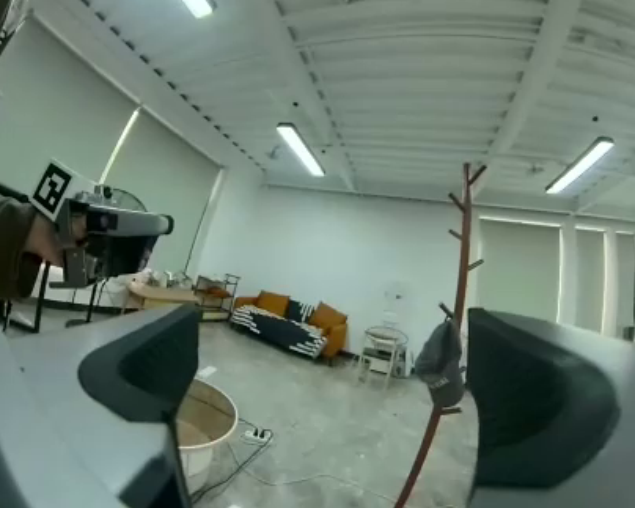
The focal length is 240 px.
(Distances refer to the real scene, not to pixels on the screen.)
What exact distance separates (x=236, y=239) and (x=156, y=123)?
8.076ft

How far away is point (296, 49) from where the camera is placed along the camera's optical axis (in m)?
1.488

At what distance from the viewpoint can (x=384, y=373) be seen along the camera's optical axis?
3.312 m

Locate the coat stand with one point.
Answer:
[418,458]

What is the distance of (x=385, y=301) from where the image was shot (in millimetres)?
3697

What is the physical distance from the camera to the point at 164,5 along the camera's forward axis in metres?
1.100

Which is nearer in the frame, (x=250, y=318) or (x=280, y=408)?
(x=280, y=408)

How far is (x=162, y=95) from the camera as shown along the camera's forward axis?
7.364ft

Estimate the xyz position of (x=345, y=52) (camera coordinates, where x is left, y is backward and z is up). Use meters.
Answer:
(-0.223, -1.451, 1.587)

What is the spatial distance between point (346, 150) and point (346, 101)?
39.10 inches

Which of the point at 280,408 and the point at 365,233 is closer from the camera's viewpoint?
the point at 280,408

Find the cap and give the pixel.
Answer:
(442, 362)

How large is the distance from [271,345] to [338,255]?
177.2 cm

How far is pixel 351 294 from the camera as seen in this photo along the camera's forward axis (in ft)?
12.683

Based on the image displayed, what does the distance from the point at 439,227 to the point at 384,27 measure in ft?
10.293

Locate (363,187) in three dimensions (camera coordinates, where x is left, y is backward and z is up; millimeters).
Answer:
(-806, -3927, 1118)

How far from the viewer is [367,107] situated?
207.5 cm

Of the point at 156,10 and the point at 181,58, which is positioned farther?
the point at 181,58

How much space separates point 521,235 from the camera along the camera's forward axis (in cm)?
322.7
